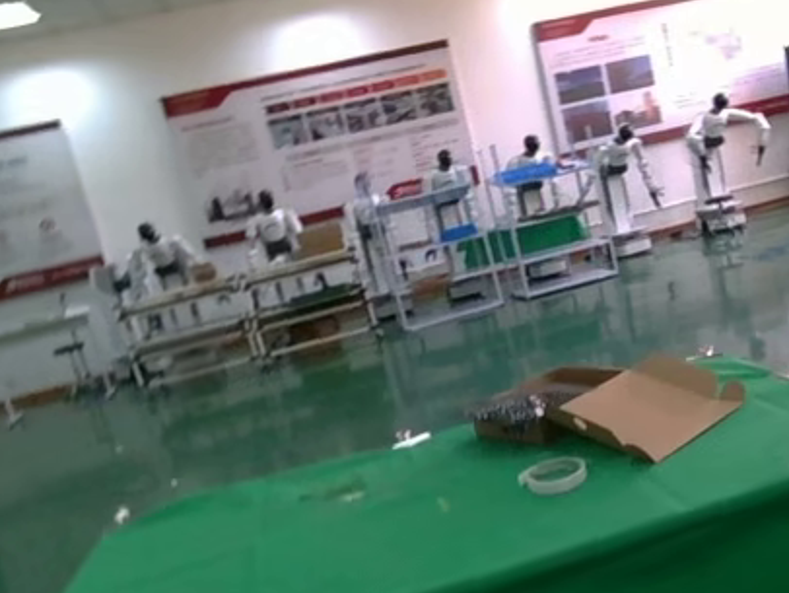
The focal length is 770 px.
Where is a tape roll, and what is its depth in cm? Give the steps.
Position in the image: (554, 477)
Edges: (522, 484), (586, 471)
Apparent span = √((586 - 522)² + (484 - 471)²) = 65 px
Physical span ≈ 9.2 cm
Depth = focal length · physical span / apparent span = 770 · 9.2 / 65 = 109.0 cm
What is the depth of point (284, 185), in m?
7.449
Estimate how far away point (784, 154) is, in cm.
807.3
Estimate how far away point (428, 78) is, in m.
7.515
